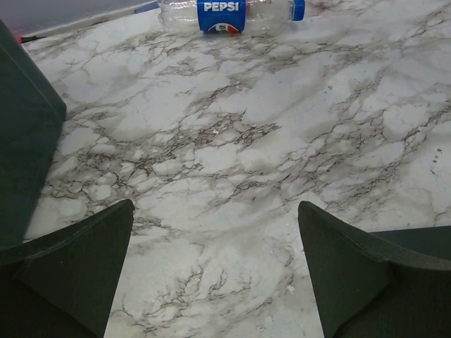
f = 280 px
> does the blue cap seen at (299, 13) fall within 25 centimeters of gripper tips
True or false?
false
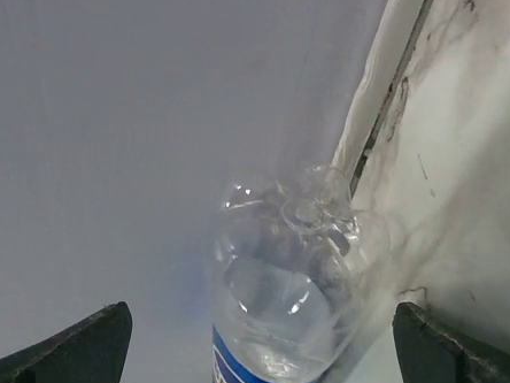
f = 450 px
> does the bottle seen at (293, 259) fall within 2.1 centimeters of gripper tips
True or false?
false
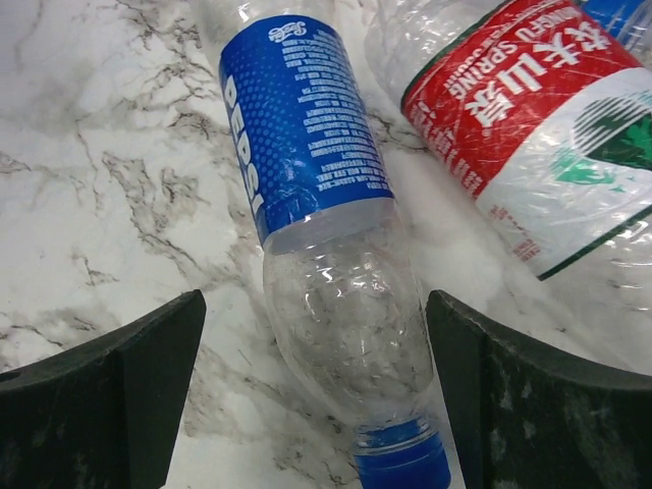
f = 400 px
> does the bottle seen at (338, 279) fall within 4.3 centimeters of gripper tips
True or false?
true
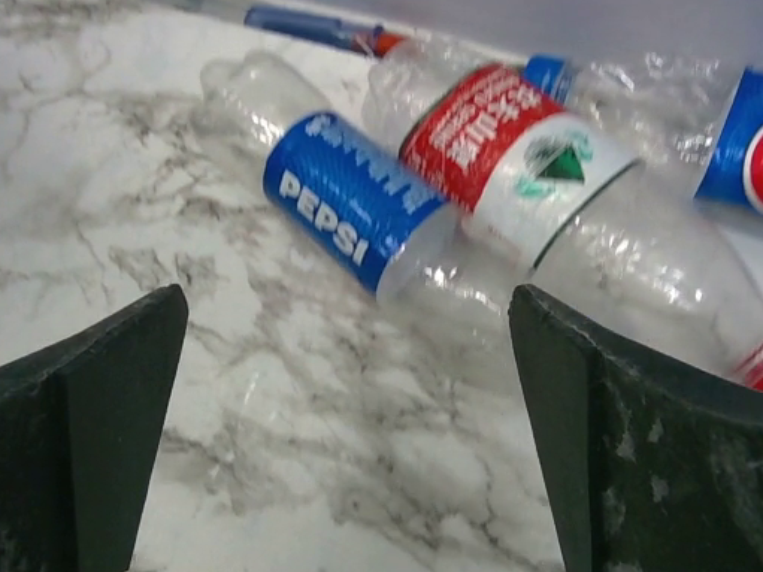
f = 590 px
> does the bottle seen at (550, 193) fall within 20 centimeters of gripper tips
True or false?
true
